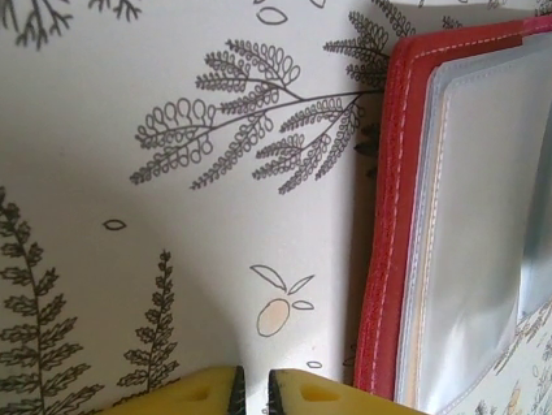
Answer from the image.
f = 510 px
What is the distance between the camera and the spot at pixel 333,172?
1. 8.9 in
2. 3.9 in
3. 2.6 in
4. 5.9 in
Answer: 2
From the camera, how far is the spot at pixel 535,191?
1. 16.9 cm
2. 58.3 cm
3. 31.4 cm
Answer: 1
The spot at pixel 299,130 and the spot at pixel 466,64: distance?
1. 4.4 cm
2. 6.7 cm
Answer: 1
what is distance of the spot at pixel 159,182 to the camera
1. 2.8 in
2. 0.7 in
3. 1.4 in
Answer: 1
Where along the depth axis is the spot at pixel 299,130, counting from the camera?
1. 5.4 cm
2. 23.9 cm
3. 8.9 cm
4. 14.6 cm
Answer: 3
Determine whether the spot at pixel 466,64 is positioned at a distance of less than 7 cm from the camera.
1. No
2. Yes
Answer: 1
